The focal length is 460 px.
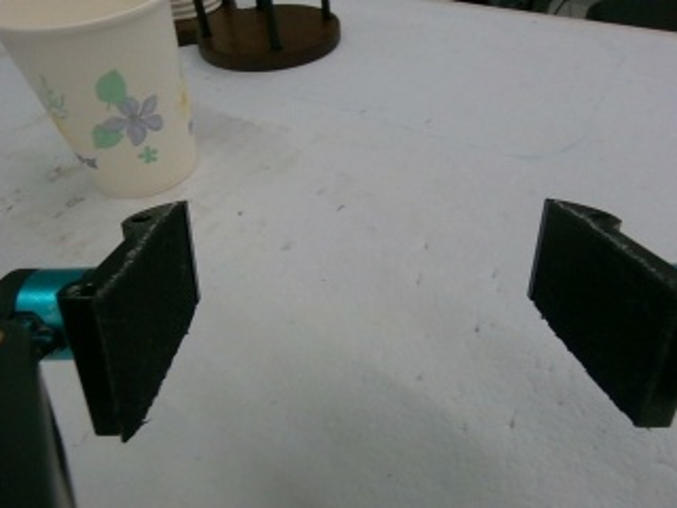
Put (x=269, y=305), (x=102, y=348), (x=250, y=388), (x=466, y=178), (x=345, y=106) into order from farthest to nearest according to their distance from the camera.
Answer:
(x=345, y=106) → (x=466, y=178) → (x=269, y=305) → (x=250, y=388) → (x=102, y=348)

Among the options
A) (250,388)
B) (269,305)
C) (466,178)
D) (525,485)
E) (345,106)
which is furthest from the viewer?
(345,106)

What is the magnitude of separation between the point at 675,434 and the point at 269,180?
179 mm

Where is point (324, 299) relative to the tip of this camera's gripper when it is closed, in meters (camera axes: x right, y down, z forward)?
(-0.011, 0.010, 0.055)

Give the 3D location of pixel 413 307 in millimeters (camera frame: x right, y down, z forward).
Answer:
(26, 19, 164)

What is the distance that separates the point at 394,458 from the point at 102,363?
8.7 cm

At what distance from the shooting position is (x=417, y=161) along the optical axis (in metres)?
0.23

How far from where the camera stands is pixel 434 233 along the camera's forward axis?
0.625ft

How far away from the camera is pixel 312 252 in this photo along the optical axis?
0.18 meters

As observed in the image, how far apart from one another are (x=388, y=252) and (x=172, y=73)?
11.9cm

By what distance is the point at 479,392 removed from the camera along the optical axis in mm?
140

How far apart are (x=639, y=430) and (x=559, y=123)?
0.17 m

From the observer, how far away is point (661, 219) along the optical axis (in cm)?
19.1

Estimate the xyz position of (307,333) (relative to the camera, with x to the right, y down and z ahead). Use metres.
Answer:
(-0.011, 0.027, 0.158)

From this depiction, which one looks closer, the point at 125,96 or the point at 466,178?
the point at 125,96

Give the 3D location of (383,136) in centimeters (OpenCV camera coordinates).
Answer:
(2.4, -6.2, 24.5)

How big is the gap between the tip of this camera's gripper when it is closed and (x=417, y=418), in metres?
0.05

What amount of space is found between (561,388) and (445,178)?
109 mm

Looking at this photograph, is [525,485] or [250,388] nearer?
[525,485]

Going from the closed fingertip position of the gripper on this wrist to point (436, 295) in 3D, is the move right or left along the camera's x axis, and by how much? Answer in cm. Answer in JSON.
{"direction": "right", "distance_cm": 2.9}

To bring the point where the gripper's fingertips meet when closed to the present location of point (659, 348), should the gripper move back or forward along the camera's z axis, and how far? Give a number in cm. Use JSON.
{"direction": "back", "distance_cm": 3.8}

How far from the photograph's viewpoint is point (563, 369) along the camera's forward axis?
14.4cm

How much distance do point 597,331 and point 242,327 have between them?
4.35 inches

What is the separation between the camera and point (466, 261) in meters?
0.18

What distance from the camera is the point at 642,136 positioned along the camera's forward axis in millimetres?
235

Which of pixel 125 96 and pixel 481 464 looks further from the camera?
pixel 125 96

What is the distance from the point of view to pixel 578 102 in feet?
0.86
